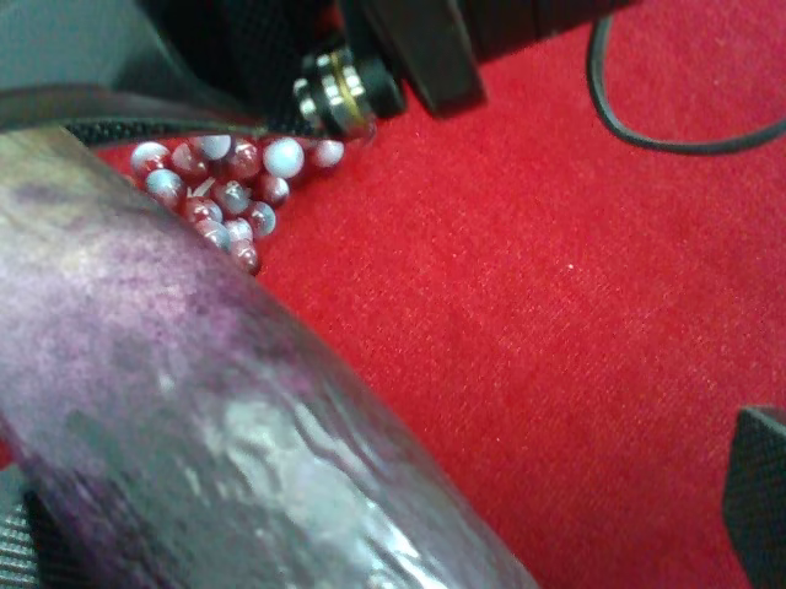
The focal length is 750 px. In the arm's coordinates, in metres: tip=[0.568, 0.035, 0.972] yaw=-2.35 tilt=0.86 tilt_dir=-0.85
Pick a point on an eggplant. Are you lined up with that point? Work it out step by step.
Eggplant: at (200, 447)
Going straight down, the gripper lands at: (372, 586)
Error right in the image ≈ -0.029 m
Error up in the image ≈ -0.003 m
Image right, in the arm's axes = (cos(yaw), sin(yaw)) = (cos(-2.35), sin(-2.35)) = (-0.703, -0.711)
Image up, in the arm's axes = (-sin(yaw), cos(yaw)) = (0.711, -0.703)
Move = error right · image right + error up · image up = -0.029 · (-0.703, -0.711) + (-0.003) · (0.711, -0.703) = (0.018, 0.023) m
New position = tip + move = (0.568, 0.035) + (0.018, 0.023) = (0.586, 0.058) m
Distance to move = √(0.018² + 0.023²) = 0.029 m
Lined up (within 0.02 m)? 0.029 ≥ 0.02, so no
